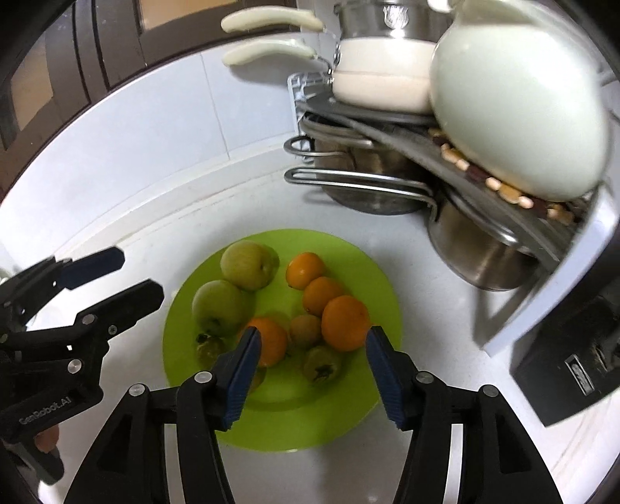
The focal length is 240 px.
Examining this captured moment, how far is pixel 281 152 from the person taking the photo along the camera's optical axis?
0.379 m

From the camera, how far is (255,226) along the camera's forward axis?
309mm

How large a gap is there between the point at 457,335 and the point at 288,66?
1.404 ft

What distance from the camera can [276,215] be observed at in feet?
1.047

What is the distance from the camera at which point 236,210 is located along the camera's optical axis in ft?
1.110

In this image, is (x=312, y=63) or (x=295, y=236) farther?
(x=312, y=63)

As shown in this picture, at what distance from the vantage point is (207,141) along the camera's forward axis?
1.061ft

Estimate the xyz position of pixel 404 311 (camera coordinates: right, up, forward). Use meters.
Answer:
(0.085, -0.042, 0.211)

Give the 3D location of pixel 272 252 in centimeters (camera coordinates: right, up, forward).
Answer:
(-4.2, 1.4, 24.2)

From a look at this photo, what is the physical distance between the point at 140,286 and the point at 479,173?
0.693 ft

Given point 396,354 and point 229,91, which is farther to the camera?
point 229,91

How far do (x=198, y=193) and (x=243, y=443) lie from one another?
0.373 metres

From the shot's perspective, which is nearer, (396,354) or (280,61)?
(396,354)

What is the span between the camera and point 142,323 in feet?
0.743

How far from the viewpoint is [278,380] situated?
17.7cm

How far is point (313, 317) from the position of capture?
0.621ft

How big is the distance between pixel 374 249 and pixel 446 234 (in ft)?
0.270

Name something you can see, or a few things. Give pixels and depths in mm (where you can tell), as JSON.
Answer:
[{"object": "larger orange", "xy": [345, 322], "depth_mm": 166}, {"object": "lime-green plate", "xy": [310, 419], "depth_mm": 147}, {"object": "black box", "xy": [562, 365]}]
